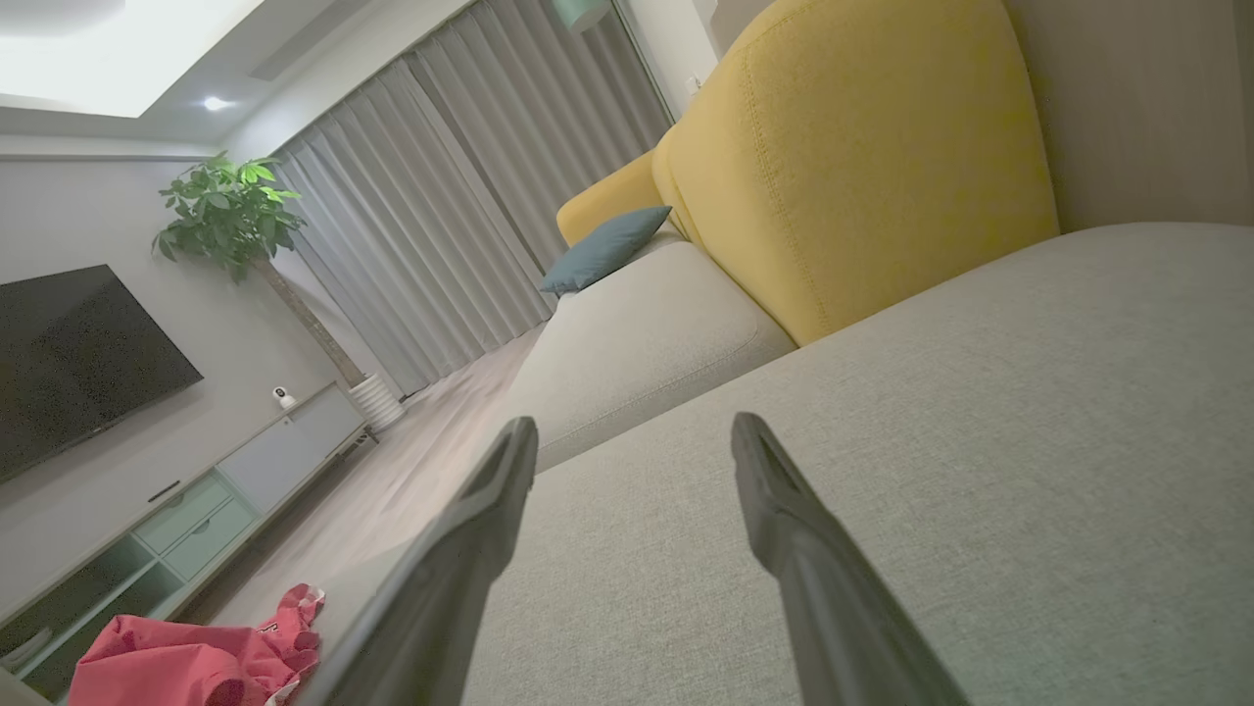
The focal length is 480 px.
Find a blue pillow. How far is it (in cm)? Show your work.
Position in the image: (607, 248)
Opposite edges: (549, 292), (664, 206)
Apparent span = sqrt((664 - 549)^2 + (292 - 206)^2) = 144 px
Real span ≈ 54.3 cm
Depth = focal length * real span / apparent span = 480 * 54.3 / 144 = 181.0 cm
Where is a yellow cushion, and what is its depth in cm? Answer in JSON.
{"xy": [850, 175], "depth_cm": 51.3}
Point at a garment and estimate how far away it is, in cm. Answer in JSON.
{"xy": [159, 663], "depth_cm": 36.7}
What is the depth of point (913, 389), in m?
0.327
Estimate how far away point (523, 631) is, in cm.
31.4
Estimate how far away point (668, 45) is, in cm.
224.3
